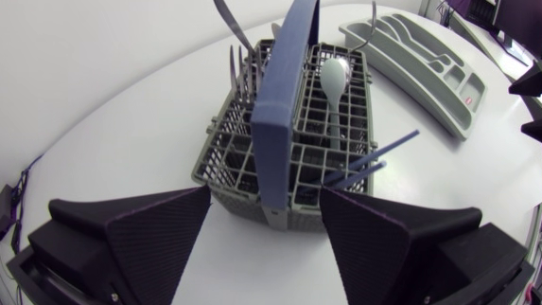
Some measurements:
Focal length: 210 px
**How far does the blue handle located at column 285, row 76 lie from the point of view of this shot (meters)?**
Approx. 0.091 m

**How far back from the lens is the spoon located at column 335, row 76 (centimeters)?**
Approx. 18.5 cm

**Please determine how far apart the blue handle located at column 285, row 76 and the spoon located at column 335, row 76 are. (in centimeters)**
Approx. 11.4 cm

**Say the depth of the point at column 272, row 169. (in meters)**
Approx. 0.108 m

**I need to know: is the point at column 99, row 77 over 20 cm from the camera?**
Yes

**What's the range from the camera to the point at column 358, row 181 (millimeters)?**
Approx. 161 mm

